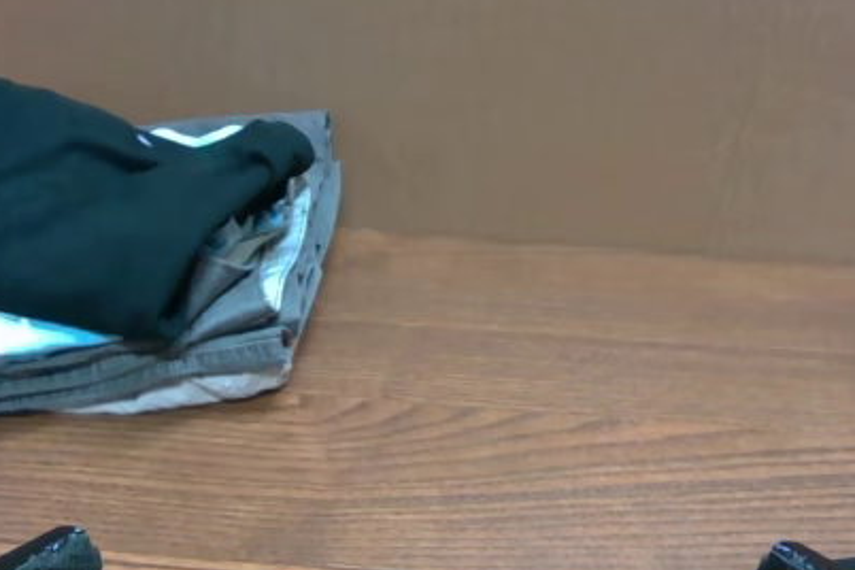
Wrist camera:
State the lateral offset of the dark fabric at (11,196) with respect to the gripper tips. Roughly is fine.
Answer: Roughly 23 cm to the left for the dark fabric at (11,196).
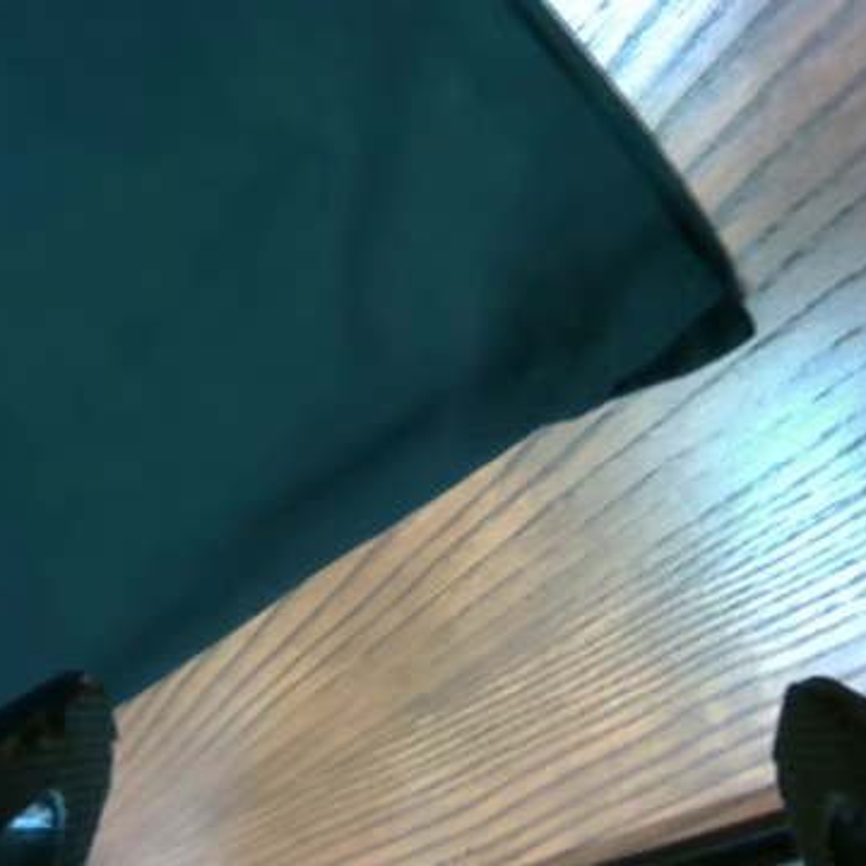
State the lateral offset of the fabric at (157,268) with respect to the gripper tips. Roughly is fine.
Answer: Roughly 8 cm to the left for the fabric at (157,268).
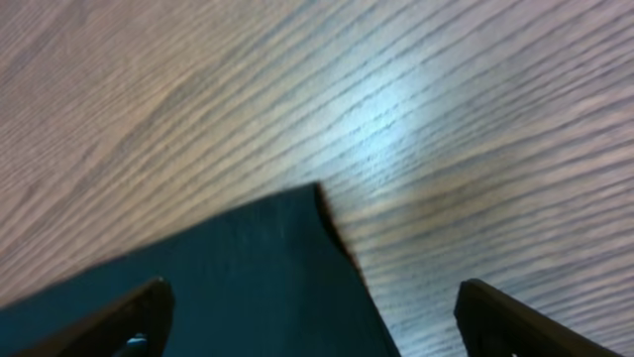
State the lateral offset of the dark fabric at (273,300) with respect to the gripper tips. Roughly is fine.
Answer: Roughly 3 cm to the left for the dark fabric at (273,300).
